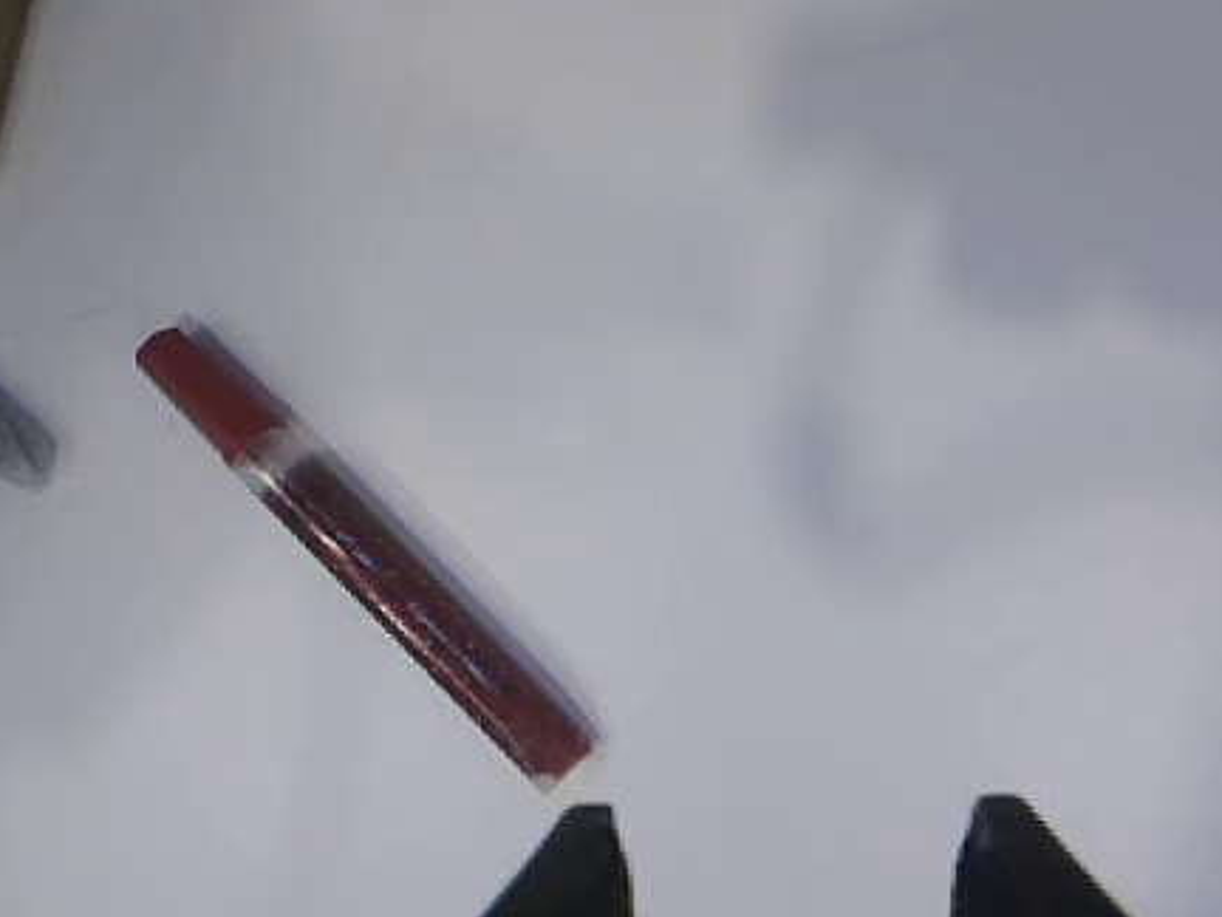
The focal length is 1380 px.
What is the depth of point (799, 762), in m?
0.29
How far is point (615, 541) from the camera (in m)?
0.29
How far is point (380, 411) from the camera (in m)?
0.30
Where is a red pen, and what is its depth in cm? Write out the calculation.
Pixel: (270, 448)
Opposite edges: (159, 334), (576, 765)
Size in pixels = sqrt((576 - 159)**2 + (765 - 334)**2) = 600 px
Actual size ~ 13.0 cm
Depth = focal length * actual size / size in pixels = 1380 * 13.0 / 600 = 29.9 cm
